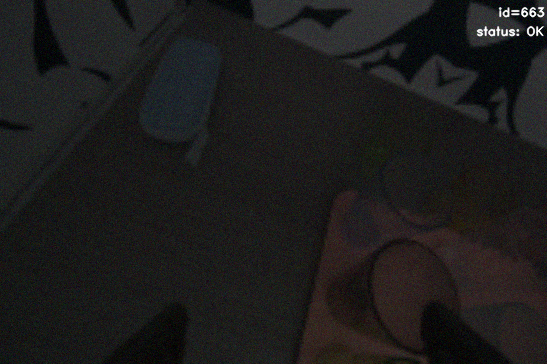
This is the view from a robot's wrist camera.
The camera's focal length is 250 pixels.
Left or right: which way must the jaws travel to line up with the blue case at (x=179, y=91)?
left
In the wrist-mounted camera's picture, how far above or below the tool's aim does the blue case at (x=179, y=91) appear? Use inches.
up 1.3
